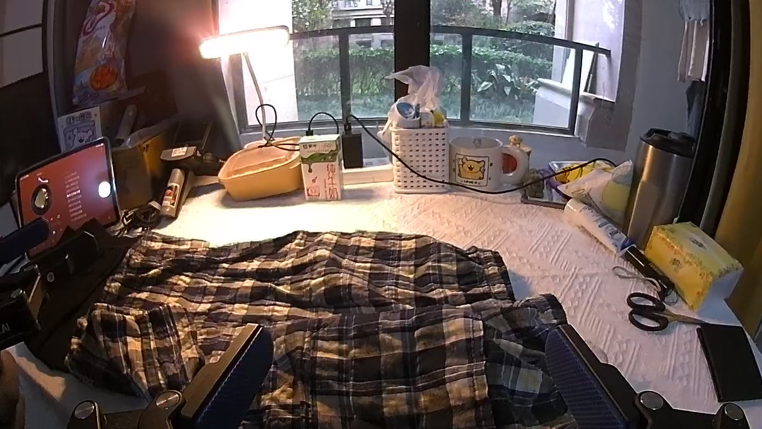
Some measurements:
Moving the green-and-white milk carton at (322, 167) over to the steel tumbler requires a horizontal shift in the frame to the right.
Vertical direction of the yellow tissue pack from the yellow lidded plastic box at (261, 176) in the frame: down
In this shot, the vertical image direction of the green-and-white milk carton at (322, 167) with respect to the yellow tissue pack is up.
